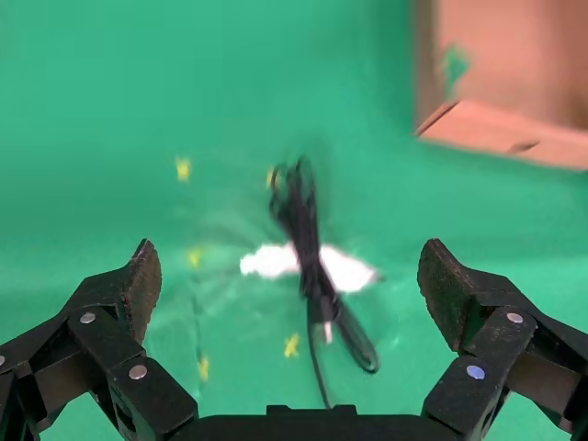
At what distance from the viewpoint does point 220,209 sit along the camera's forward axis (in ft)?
0.913

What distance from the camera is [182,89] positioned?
30.6cm

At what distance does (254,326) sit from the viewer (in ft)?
0.847

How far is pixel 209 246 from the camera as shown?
0.266m

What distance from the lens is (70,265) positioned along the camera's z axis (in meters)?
0.243

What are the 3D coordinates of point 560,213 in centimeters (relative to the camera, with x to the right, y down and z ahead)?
(22.4, -0.6, 35.5)

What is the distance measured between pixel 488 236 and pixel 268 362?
0.200m

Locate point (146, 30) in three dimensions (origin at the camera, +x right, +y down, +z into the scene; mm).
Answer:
(-120, -154, 315)

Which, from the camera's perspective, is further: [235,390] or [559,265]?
[559,265]

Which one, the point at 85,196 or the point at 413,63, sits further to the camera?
the point at 413,63

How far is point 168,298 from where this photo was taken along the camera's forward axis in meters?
0.249

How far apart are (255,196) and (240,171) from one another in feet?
0.073

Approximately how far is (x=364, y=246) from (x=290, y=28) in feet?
0.664

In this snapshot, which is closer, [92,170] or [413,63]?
[92,170]

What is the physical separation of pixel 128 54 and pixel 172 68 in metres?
0.035

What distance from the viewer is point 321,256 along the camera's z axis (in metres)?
0.282

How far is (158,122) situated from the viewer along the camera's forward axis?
0.954 feet

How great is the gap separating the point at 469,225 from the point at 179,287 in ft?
0.748

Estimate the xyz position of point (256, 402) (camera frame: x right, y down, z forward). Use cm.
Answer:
(-2.3, 11.2, 24.3)

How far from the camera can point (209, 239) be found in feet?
0.880

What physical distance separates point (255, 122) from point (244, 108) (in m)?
0.015
